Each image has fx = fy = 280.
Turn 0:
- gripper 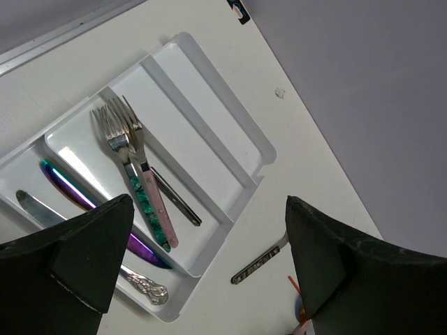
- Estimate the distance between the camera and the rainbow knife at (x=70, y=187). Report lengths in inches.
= 12.6
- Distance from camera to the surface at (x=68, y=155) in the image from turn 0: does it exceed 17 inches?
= nope
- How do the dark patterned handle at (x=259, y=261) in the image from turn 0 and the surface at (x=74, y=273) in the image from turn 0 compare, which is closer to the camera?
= surface at (x=74, y=273) in the image from turn 0
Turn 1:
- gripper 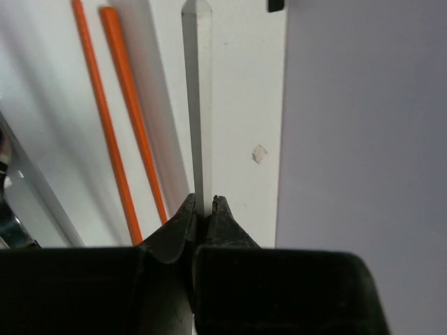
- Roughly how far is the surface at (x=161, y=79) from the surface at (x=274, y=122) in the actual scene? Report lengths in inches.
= 8.2
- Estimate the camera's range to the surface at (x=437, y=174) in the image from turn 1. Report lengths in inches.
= 10.6
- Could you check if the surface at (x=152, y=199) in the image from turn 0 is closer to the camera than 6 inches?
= nope
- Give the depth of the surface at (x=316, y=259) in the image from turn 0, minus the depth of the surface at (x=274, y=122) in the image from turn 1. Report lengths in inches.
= -9.5
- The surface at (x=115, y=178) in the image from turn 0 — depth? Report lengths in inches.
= 14.1
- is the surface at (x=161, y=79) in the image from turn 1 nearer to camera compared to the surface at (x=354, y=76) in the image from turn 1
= yep
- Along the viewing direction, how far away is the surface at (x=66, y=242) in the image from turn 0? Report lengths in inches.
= 3.4
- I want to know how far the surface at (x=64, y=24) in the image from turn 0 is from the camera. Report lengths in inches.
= 13.8
